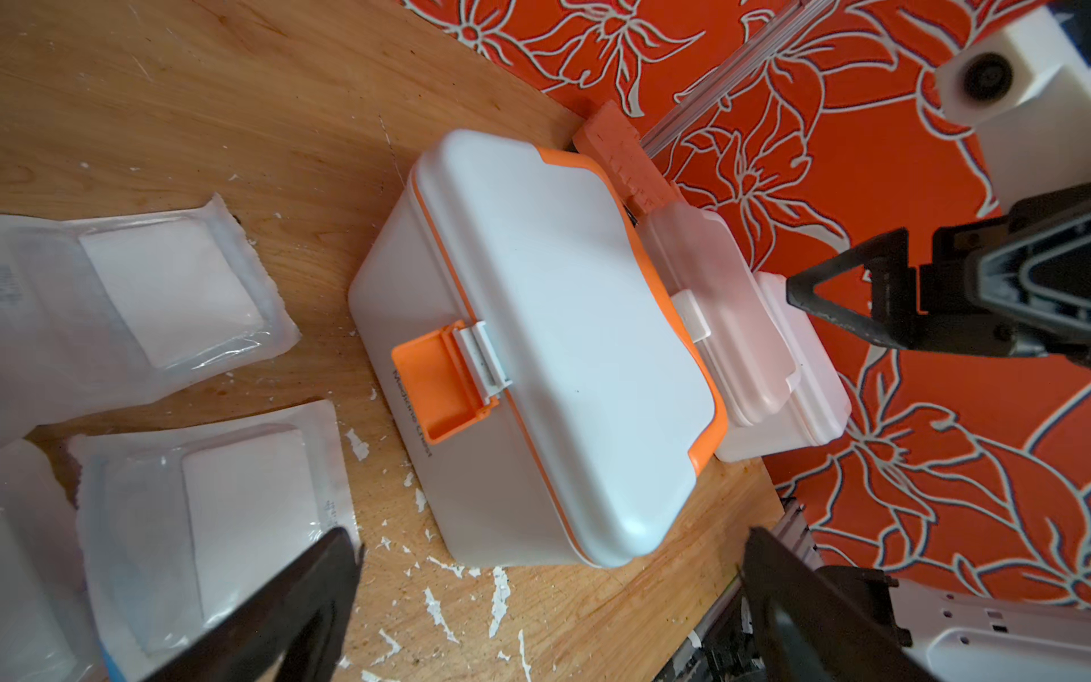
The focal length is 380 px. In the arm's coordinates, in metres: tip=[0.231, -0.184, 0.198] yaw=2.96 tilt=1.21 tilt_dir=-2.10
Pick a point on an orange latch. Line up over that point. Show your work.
Orange latch: pixel (429, 363)
Going straight down, the gripper lands at: (333, 583)
Error right in the image ≈ -0.010 m (measured parallel to the ground, though from here the point appears right of the landing spot)
Error up in the image ≈ 0.077 m
Image right, in the arm's axes = (cos(yaw), sin(yaw)) = (cos(2.96), sin(2.96)) = (-0.984, 0.181)
Image up, in the arm's axes = (-sin(yaw), cos(yaw)) = (-0.181, -0.984)
Move = error right × image right + error up × image up = -0.010 × (-0.984, 0.181) + 0.077 × (-0.181, -0.984) = (-0.004, -0.078) m
New position = tip + move = (0.231, -0.184) + (-0.004, -0.078) = (0.227, -0.262) m
Length of the move = √((-0.004)² + (-0.078)²) = 0.078 m
Lined up already (within 0.02 m)? 0.078 ≥ 0.02, so no
